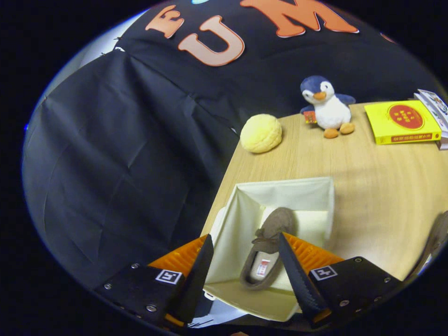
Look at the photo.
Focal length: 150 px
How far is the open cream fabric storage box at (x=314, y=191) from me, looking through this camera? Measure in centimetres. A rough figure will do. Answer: 22 centimetres
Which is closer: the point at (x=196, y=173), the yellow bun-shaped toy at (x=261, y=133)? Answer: The yellow bun-shaped toy at (x=261, y=133)
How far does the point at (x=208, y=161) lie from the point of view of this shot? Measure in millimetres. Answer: 1028 millimetres
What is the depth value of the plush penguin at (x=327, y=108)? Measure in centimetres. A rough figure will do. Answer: 33 centimetres
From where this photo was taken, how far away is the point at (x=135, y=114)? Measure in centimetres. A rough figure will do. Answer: 69 centimetres
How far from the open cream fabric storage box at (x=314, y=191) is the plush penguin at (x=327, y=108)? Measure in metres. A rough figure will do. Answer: 0.30 metres
